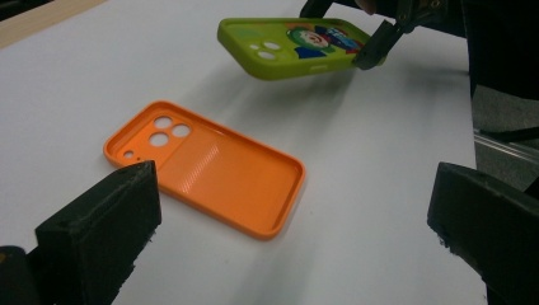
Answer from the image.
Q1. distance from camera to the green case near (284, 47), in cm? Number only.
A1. 21.8

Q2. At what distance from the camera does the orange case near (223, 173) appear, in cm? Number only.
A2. 22.7

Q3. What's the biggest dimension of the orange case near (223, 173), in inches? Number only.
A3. 6.1

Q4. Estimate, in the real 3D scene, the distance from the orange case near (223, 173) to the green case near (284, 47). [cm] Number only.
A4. 11.2

